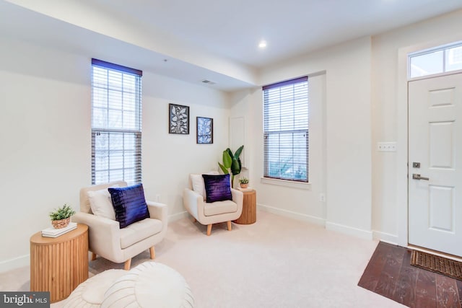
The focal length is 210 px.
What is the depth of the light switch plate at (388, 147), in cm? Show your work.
Edge pixels: (377, 146), (396, 146)
Real span: about 25.0 cm
Span in pixels = 396 - 377 = 19 px
Depth = focal length * real span / span in pixels = 210 * 25.0 / 19 = 276.3 cm
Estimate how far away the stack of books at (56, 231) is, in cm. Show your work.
Edge pixels: (41, 235), (77, 225)
Real span: about 32.2 cm
Span in pixels = sqrt((77 - 41)^2 + (235 - 225)^2) = 37 px
Depth = focal length * real span / span in pixels = 210 * 32.2 / 37 = 182.8 cm
